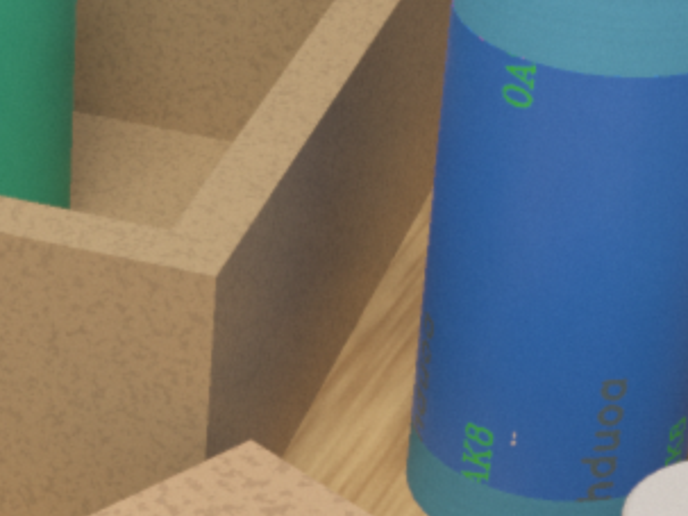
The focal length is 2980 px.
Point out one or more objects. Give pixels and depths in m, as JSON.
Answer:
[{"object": "bottle", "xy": [586, 130], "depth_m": 0.554}]

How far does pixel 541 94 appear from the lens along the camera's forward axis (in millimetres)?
553

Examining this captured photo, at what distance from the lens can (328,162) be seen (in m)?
0.616

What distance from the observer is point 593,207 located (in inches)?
22.11

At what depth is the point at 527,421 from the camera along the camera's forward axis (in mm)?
587

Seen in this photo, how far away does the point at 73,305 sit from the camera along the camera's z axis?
1.816 feet

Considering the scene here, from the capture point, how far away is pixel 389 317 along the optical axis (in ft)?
2.239

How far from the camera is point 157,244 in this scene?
551mm
